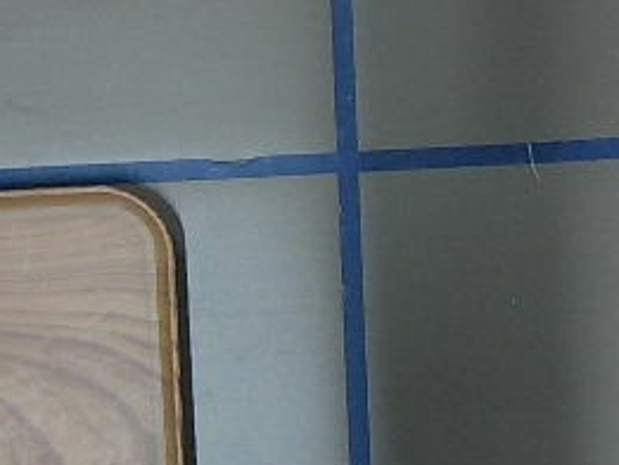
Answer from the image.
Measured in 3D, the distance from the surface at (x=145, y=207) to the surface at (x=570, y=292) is twenty centimetres.
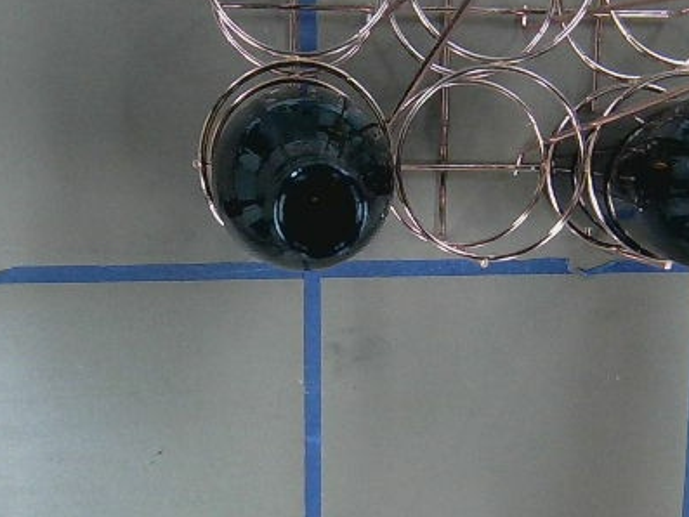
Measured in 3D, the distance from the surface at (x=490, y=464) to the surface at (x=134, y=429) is twenty-two centimetres.
